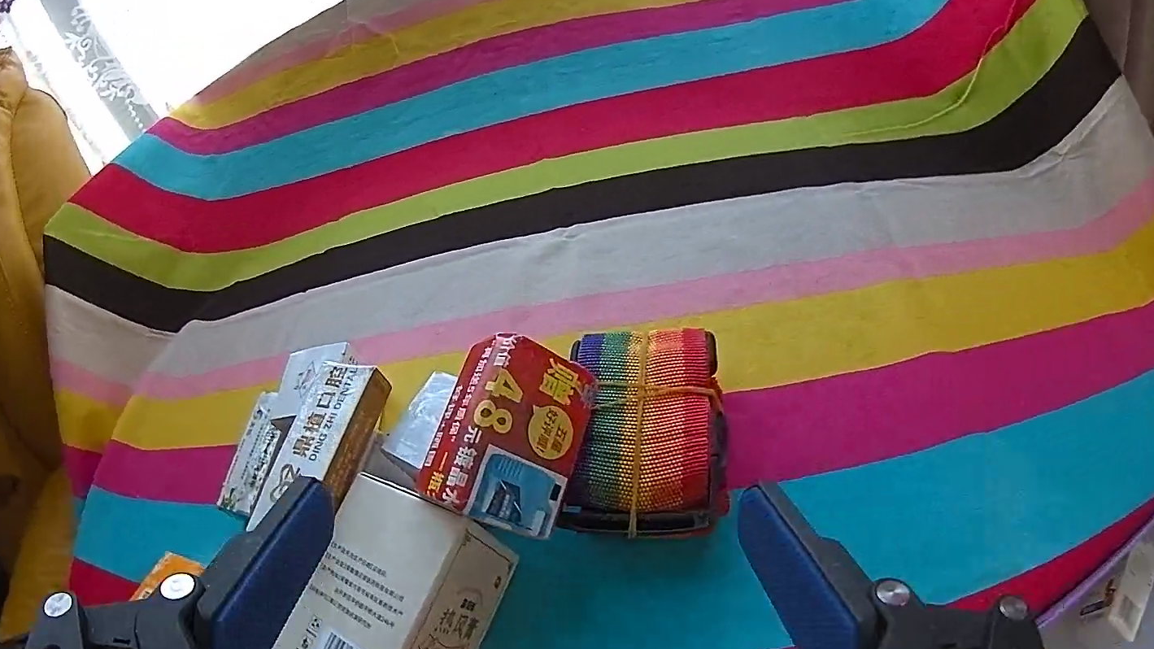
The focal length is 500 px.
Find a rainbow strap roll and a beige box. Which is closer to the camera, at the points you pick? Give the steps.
Rainbow strap roll: pixel (649, 427), depth ≈ 16.6 cm
Beige box: pixel (387, 620), depth ≈ 13.1 cm
Compare the depths: 13.1 < 16.6
Closer to the camera: beige box
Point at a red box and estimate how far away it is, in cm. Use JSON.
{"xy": [510, 427], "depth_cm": 15.0}
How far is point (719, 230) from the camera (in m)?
0.259
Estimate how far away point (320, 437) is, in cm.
17.2
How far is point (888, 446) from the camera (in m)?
0.160
